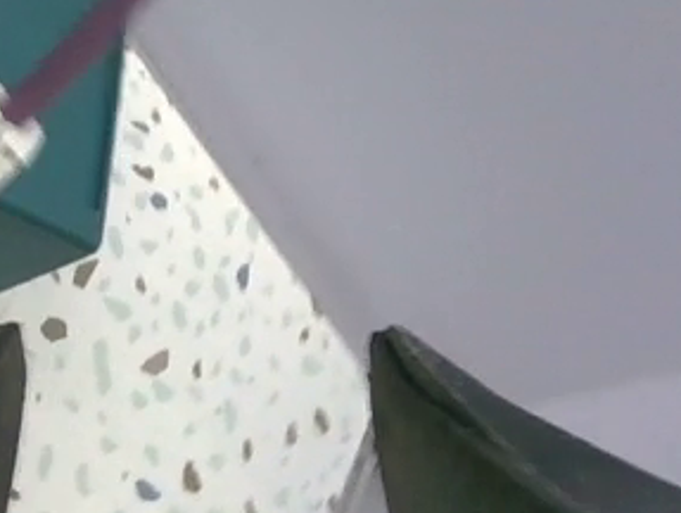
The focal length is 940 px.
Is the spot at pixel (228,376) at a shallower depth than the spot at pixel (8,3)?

no

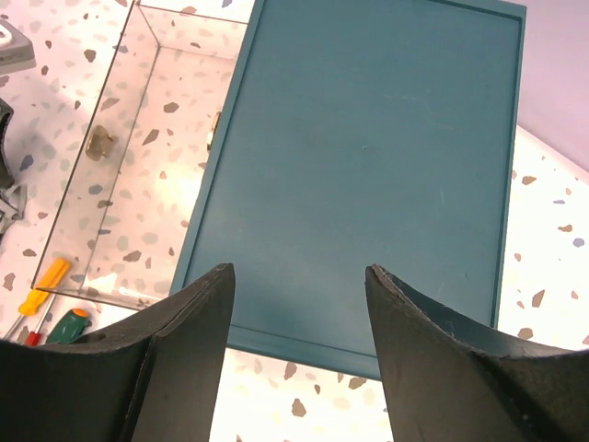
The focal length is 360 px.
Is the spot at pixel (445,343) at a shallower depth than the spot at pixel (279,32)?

yes

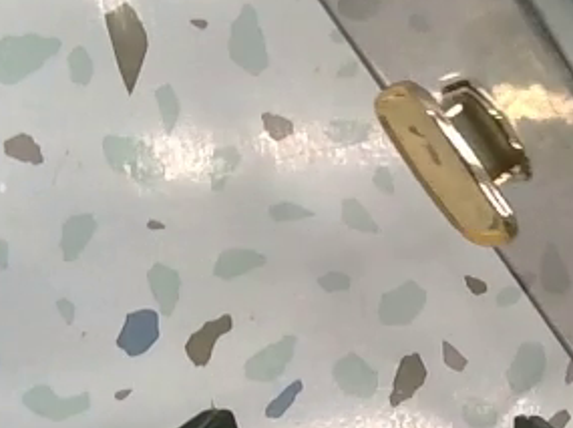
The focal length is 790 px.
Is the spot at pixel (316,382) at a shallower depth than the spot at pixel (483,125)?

no

